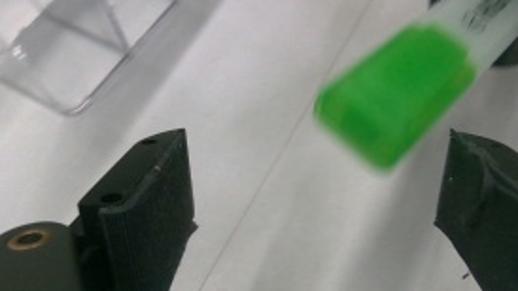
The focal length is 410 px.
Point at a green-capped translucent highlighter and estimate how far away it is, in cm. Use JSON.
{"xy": [379, 106], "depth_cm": 9.8}
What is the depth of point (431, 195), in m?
0.18
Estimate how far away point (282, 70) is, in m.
0.20
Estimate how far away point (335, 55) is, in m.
0.20
